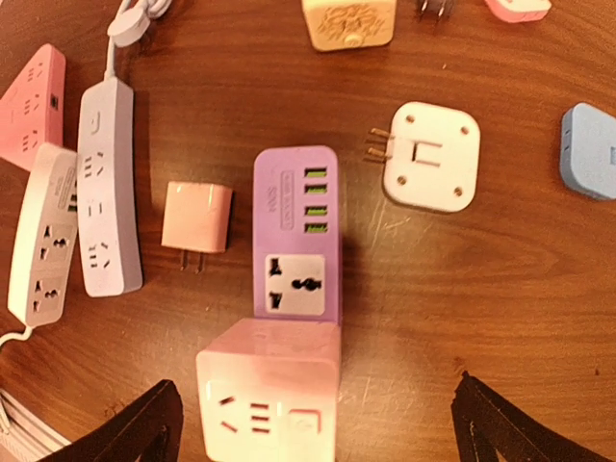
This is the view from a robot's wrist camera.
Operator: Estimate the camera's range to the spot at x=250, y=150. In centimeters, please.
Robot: About 21.9 cm from the camera.
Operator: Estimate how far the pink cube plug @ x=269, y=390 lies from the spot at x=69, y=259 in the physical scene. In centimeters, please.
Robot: I get 23.9 cm.
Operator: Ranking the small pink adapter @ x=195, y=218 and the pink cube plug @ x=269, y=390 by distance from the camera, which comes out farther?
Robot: The small pink adapter is farther.
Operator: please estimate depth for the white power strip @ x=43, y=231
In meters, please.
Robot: Looks like 0.202 m.
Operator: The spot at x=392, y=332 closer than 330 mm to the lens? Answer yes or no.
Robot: yes
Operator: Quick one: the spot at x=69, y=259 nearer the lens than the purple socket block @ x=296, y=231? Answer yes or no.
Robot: no
